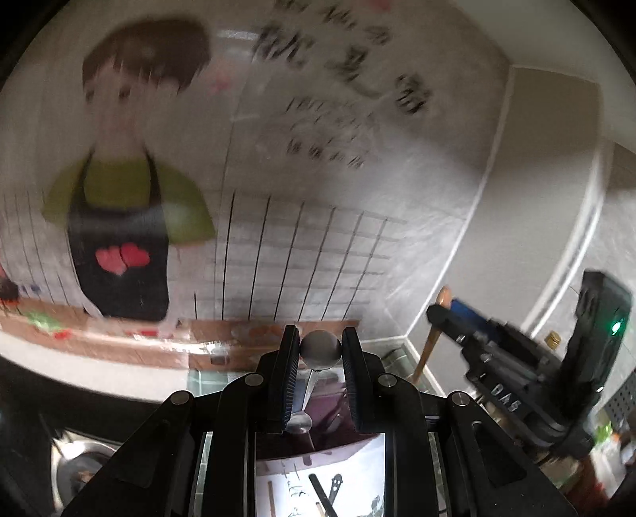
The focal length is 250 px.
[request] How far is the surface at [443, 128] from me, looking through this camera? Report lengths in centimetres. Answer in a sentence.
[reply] The camera is separated from the surface at [443, 128] by 27.3 cm.
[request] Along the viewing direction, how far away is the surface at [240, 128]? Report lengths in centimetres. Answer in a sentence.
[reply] The range from the camera to the surface at [240, 128] is 21.3 cm.
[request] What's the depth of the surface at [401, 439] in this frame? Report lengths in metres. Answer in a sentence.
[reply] Looking through the camera, the surface at [401, 439] is about 0.049 m away.
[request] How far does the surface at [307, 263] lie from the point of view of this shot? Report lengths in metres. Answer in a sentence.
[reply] Relative to the camera, the surface at [307, 263] sits at a depth of 0.335 m.
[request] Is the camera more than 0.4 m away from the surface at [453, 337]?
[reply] no
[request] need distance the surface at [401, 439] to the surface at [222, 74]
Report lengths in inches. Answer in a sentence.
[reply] The surface at [401, 439] and the surface at [222, 74] sit about 11.5 in from each other.
